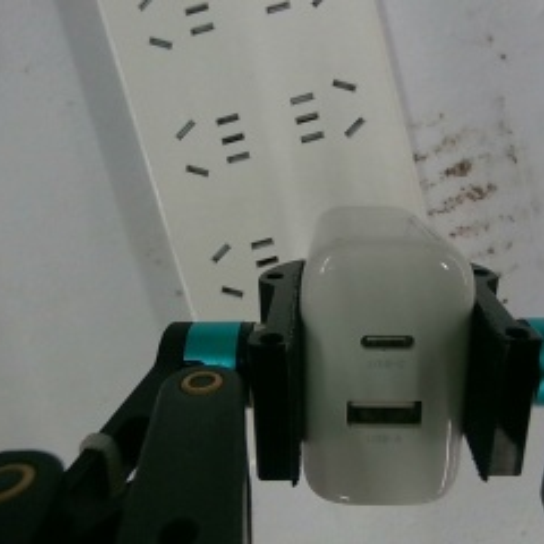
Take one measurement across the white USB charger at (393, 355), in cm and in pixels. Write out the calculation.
Real size ≈ 2.9 cm
Edge pixels: (307, 355), (468, 355)
Apparent size = 468 − 307 = 161 px
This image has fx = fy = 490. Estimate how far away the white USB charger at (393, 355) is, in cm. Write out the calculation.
Distance = focal length × real size ÷ apparent size = 490 × 2.9 ÷ 161 = 8.8 cm
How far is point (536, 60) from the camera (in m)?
0.18
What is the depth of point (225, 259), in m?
0.17
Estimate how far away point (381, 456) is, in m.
0.09
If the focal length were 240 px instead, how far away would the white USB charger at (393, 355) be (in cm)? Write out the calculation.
Distance = focal length × real size ÷ apparent size = 240 × 2.9 ÷ 161 = 4.3 cm
